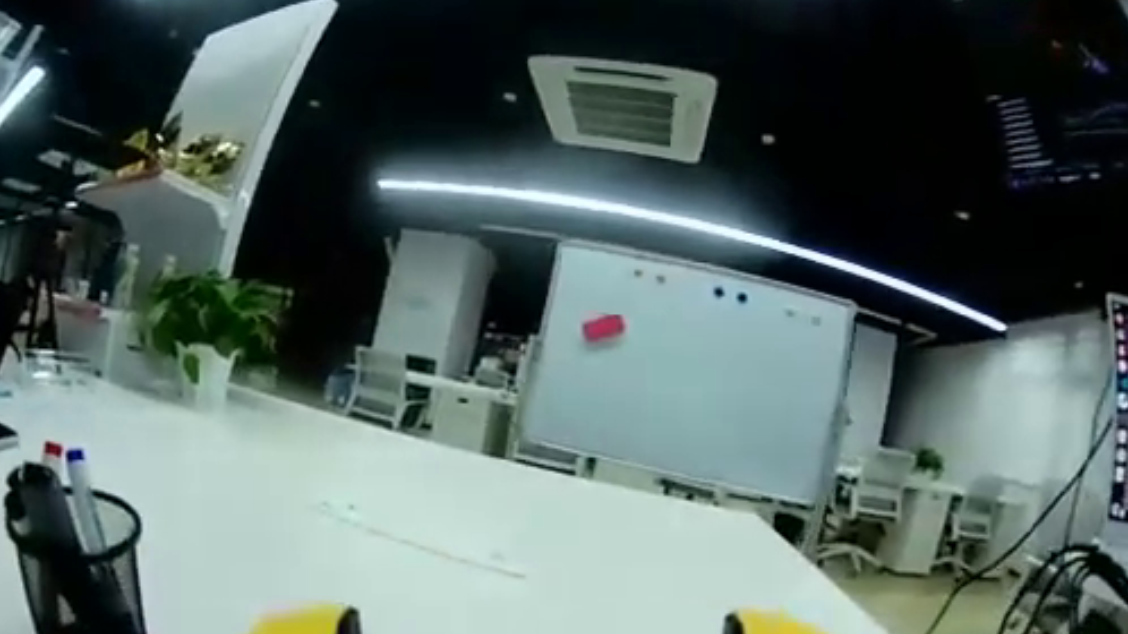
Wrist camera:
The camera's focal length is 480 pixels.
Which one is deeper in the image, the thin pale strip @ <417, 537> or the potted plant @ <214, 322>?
the potted plant
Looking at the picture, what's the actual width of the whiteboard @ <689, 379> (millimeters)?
approx. 603 millimeters
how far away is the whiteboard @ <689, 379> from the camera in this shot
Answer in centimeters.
approx. 126.4 centimeters
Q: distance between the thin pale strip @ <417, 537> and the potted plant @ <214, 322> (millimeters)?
approx. 716 millimeters
